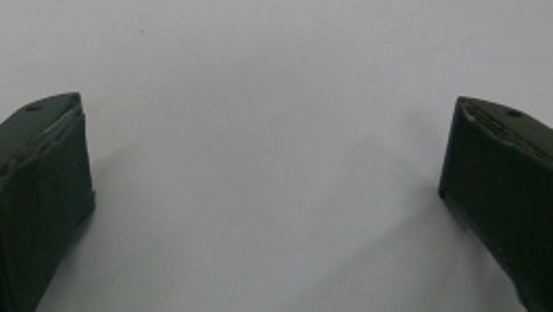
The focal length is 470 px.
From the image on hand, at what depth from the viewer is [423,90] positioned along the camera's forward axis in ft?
0.408

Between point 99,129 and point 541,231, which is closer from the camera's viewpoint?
point 541,231

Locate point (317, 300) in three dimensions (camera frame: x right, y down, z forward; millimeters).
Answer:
(8, 28, 93)

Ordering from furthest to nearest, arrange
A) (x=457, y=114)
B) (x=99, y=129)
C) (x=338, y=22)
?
(x=338, y=22) → (x=99, y=129) → (x=457, y=114)

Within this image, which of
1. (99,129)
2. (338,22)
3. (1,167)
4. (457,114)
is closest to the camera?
(1,167)

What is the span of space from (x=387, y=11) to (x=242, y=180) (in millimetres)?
72

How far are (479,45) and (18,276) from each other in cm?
12.8

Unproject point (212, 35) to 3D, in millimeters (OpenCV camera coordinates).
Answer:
(-18, -34, 129)

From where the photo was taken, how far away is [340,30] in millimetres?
134

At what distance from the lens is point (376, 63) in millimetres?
128

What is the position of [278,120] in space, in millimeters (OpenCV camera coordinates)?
(0, -9, 115)

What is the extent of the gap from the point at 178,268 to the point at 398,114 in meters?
0.066

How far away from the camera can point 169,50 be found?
125mm

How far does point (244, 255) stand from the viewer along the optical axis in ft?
0.317

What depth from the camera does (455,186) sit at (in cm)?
10.0

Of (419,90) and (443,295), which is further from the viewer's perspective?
(419,90)

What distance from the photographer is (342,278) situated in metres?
0.096

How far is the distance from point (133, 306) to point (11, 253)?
0.033 metres

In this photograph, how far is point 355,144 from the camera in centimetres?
11.4

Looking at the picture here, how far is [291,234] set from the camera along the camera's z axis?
100mm

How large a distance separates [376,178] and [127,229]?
57 millimetres

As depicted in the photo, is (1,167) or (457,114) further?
(457,114)

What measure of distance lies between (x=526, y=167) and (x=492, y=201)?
1.1 centimetres
